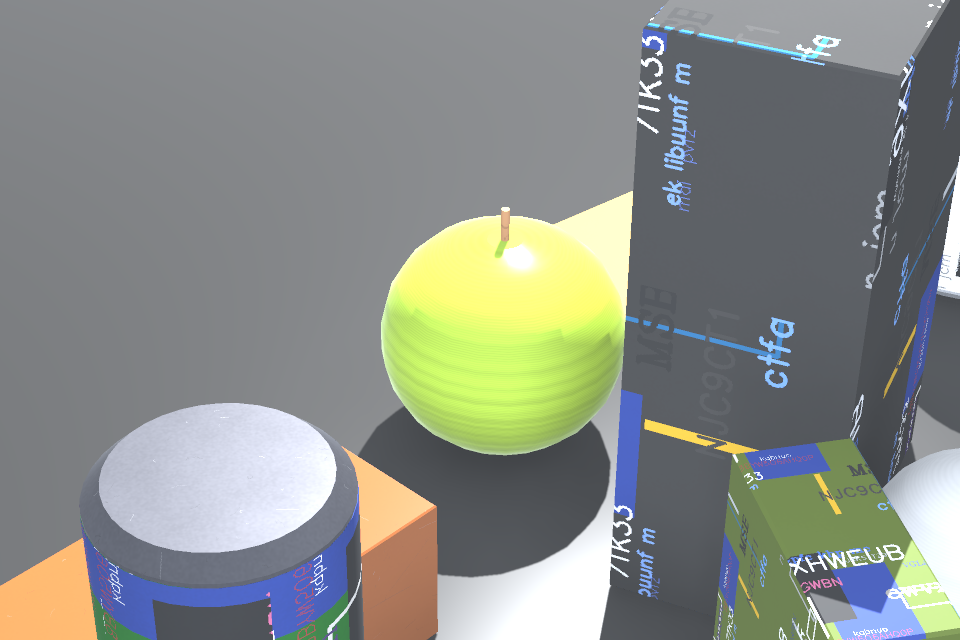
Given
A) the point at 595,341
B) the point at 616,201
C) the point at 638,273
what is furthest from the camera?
the point at 616,201

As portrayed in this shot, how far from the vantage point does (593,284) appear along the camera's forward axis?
22.25 inches

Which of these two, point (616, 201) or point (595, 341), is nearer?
point (595, 341)

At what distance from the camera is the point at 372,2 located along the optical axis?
0.850 metres

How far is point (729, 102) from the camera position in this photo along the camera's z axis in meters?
0.447

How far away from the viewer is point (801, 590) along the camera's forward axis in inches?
16.37

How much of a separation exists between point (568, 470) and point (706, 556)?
0.074 metres

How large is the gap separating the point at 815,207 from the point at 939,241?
10.7 cm

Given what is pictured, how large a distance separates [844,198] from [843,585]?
0.091 m

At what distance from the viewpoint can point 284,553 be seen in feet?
1.171

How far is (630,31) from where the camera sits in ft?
2.719

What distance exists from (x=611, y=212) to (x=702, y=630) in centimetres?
20.4

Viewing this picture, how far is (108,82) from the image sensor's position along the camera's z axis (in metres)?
0.788

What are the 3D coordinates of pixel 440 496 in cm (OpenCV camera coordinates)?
(-1.2, 5.2, 57.6)

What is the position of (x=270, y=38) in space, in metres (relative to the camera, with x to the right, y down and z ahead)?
(-0.088, -0.118, 0.821)

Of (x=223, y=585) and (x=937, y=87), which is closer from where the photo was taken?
(x=223, y=585)

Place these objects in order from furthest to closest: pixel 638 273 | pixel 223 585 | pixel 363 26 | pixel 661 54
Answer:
pixel 363 26 → pixel 638 273 → pixel 661 54 → pixel 223 585

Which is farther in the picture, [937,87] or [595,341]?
[595,341]

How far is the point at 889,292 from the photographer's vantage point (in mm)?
484

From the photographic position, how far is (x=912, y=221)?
1.610 ft

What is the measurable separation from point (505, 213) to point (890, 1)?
142mm

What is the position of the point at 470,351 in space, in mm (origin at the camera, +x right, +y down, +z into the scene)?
(-3, 9, 551)

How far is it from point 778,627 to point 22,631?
0.582ft
